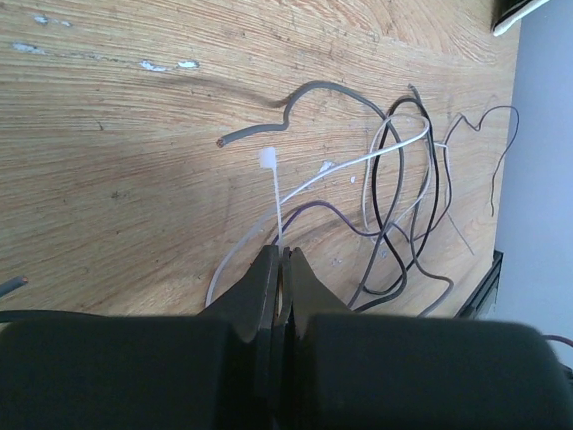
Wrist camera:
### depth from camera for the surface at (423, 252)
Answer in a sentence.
From the lens, the surface at (423, 252) is about 38.6 centimetres away.

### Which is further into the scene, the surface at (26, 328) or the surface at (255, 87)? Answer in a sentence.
Of the two, the surface at (26, 328) and the surface at (255, 87), the farther is the surface at (255, 87).

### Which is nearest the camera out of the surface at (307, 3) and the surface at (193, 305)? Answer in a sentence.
Of the surface at (193, 305) and the surface at (307, 3), the one nearer the lens is the surface at (193, 305).

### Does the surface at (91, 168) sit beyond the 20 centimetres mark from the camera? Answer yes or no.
no

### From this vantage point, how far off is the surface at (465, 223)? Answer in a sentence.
From the lens, the surface at (465, 223) is about 49.6 centimetres away.

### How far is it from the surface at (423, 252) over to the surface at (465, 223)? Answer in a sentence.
A string stretched from the surface at (423, 252) to the surface at (465, 223) would measure 14.5 centimetres.

